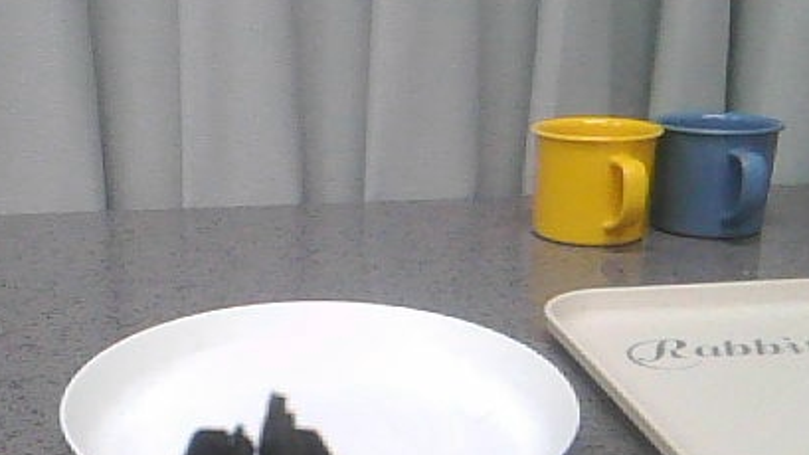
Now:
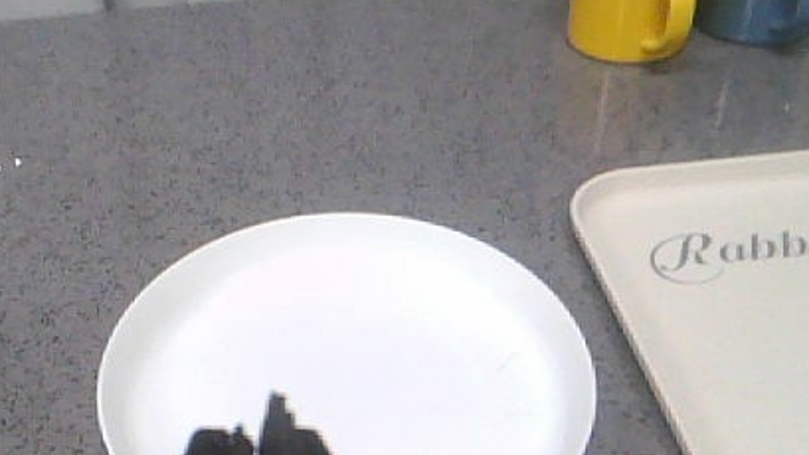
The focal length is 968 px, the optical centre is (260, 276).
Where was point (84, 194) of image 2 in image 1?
[67, 310]
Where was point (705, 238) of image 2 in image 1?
[679, 342]
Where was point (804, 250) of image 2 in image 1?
[777, 351]
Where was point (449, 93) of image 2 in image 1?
[426, 259]
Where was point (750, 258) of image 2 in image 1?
[726, 355]
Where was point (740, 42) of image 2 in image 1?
[693, 235]
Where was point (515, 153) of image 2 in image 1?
[489, 292]
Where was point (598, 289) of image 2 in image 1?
[577, 375]
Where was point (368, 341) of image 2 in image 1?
[345, 404]
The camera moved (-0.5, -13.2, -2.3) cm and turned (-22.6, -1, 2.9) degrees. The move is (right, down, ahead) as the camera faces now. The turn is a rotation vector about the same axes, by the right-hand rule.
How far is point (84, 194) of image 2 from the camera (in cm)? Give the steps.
Match in image 1: (67, 310)
Lens distortion: small
Corrected for the turn = (67, 310) rotated by (22.6, 1, -2.9) degrees = (65, -77)
Shift in y = -77 - 194 = -271 px
Pixels from centre = -77 - 276 = -353 px
Depth = (focal length * move down - pixels from centre * move ahead) / shift = (968 * (-13.2) - (-353) * (-2.3)) / (-271) = (-12777.6 - 811.9) / (-271) = -13589.5 / (-271) = 50.1 cm
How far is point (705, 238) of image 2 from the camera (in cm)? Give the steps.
Match in image 1: (679, 342)
Lens distortion: small
Corrected for the turn = (679, 342) rotated by (22.6, 1, -2.9) degrees = (717, -77)
Shift in y = -77 - 238 = -315 px
Pixels from centre = -77 - 276 = -353 px
Depth = (focal length * move down - pixels from centre * move ahead) / shift = (968 * (-13.2) - (-353) * (-2.3)) / (-315) = (-12777.6 - 811.9) / (-315) = -13589.5 / (-315) = 43.1 cm
